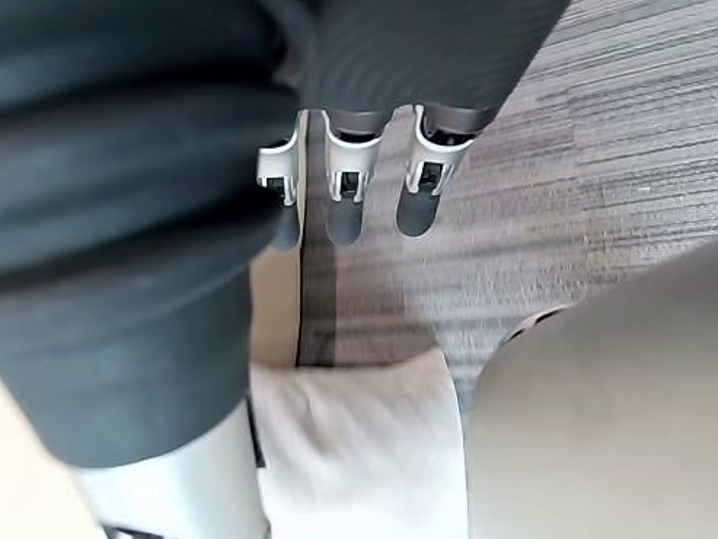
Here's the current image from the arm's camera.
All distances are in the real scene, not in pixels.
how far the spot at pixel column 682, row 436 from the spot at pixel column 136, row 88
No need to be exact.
173 mm.
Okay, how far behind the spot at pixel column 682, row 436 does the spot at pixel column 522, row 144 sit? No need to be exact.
510 mm.
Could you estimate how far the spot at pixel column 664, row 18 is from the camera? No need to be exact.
622 mm.
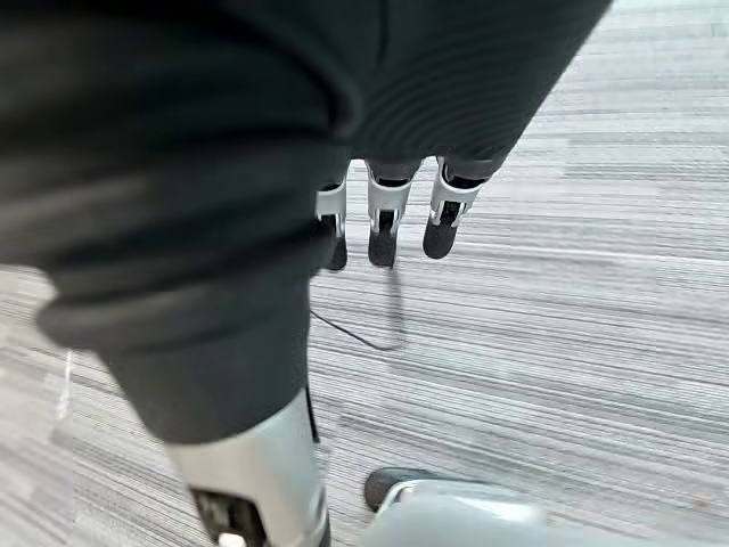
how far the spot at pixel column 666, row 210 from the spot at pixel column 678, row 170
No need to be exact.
76 mm.
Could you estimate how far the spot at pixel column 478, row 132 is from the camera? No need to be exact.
76 mm.
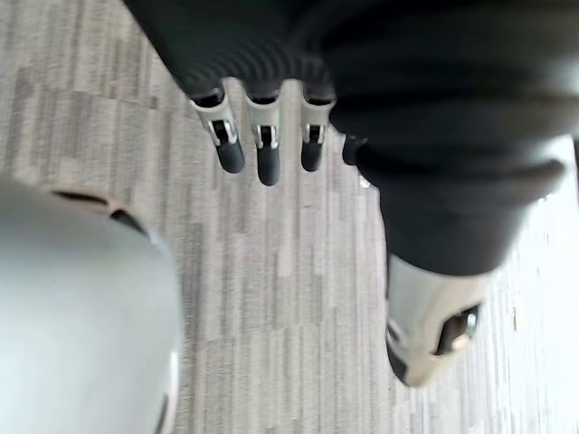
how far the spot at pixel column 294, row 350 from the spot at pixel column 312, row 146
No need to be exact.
601 mm.
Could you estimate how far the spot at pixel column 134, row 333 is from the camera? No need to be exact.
148 mm.
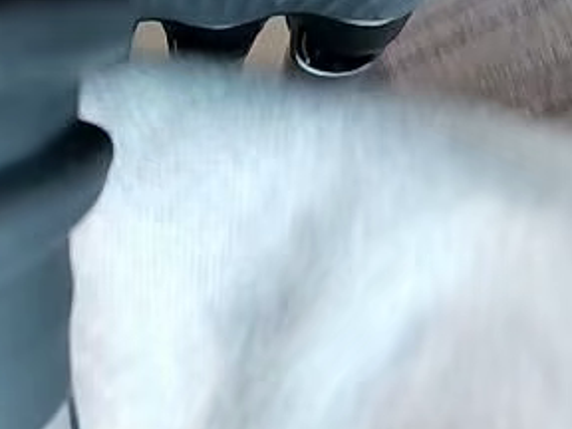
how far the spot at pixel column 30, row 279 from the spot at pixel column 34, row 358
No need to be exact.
10 mm.
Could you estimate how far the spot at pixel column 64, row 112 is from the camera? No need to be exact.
61 mm.
